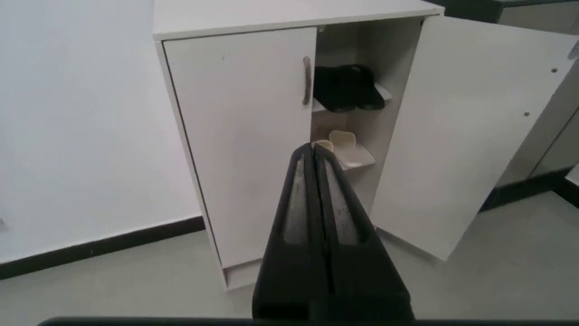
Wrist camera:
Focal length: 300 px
Q: How far back from the lens is pixel x=388, y=145?
A: 30.9 inches
Q: Tell me the distance from the viewpoint to pixel x=179, y=103.
A: 19.2 inches
Q: Give me the depth of pixel x=200, y=162.
A: 22.6 inches
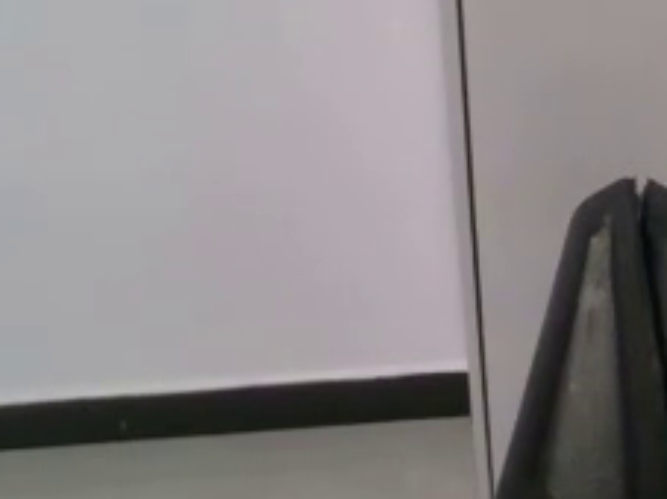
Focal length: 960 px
Q: How far back from the lens is pixel x=301, y=315?
A: 41.8 inches
Q: Tell me the distance from the viewpoint to pixel x=339, y=306.
A: 41.4 inches
Q: Give me the depth of pixel x=292, y=347.
A: 43.0 inches
